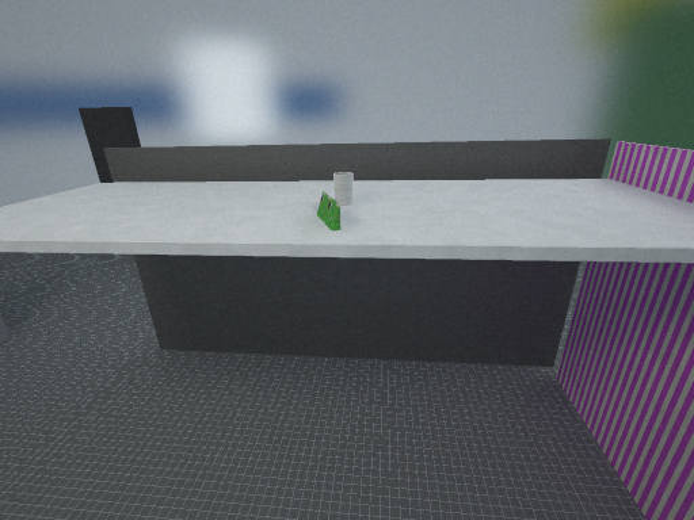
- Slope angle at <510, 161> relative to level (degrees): 90 degrees
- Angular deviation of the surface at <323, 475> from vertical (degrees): 90 degrees
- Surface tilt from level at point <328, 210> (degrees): 71 degrees
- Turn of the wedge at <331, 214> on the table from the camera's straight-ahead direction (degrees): 17 degrees
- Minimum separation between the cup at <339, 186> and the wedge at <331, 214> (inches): 4 inches
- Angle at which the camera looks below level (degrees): 23 degrees
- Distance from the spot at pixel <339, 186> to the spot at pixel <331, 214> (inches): 7 inches
